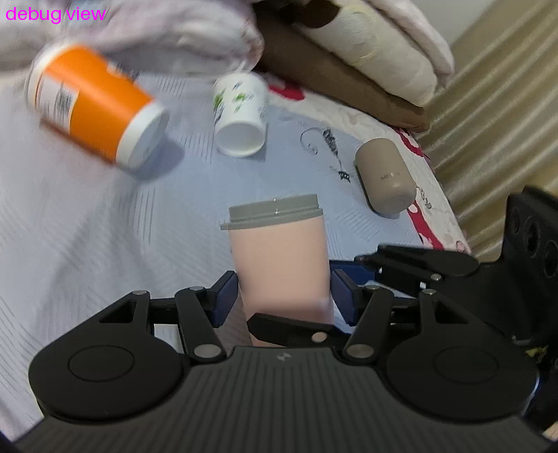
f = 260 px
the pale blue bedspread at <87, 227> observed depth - 15.0 cm
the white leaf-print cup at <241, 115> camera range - 24.2 cm
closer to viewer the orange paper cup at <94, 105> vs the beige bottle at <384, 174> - the orange paper cup
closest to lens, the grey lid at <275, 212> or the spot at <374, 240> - the grey lid at <275, 212>
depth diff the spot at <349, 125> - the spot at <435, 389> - 52.0 cm
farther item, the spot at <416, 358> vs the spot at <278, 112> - the spot at <278, 112>
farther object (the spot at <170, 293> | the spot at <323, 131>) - the spot at <323, 131>
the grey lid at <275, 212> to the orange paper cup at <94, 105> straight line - 16.0 cm
